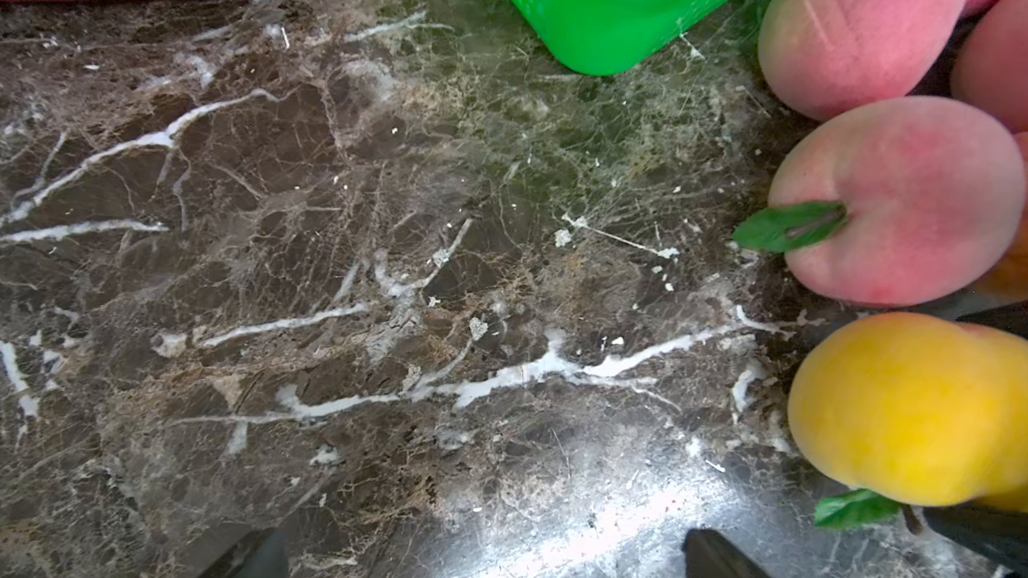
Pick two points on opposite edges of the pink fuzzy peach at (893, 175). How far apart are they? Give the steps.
Real size ≈ 7.7 cm
Edges: (871, 105), (932, 299)
Size in the image = sqrt((932 - 871)^2 + (299 - 105)^2) = 203 px
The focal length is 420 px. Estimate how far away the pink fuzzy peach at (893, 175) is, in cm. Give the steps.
Depth = focal length * real size / size in the image = 420 * 7.7 / 203 = 15.9 cm
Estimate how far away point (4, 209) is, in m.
0.21
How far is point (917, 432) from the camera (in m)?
0.15
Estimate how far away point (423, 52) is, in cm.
23.2
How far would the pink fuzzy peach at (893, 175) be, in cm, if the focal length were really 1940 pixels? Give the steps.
Depth = focal length * real size / size in the image = 1940 * 7.7 / 203 = 73.6 cm
